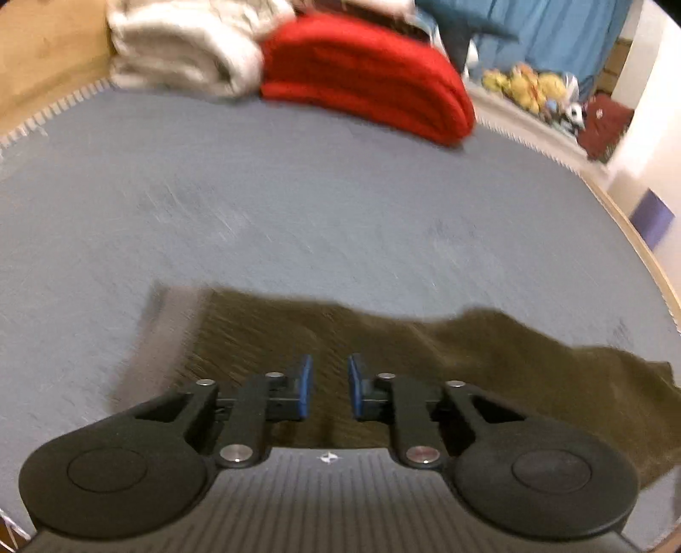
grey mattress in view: yes
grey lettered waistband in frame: no
